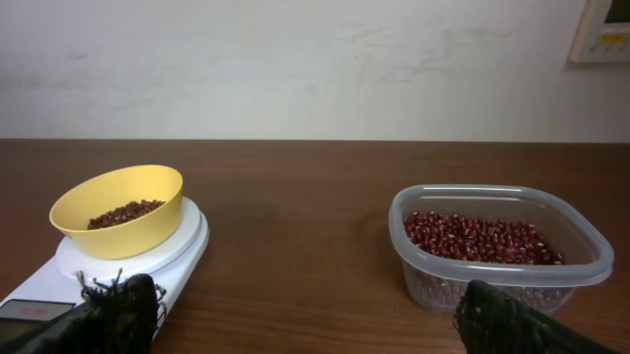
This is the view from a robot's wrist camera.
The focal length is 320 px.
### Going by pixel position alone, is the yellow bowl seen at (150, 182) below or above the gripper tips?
above

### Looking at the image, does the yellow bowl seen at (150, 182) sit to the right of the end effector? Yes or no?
no

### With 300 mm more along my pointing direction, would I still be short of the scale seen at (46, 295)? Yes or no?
no

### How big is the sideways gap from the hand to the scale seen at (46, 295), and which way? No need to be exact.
left: 244 mm

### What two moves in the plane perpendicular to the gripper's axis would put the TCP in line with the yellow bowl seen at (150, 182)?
left: 191 mm, down: 90 mm

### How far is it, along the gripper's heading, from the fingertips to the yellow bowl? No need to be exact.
262 mm

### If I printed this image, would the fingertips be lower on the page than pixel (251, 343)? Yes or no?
no

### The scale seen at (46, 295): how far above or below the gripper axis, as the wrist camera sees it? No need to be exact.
down: 149 mm

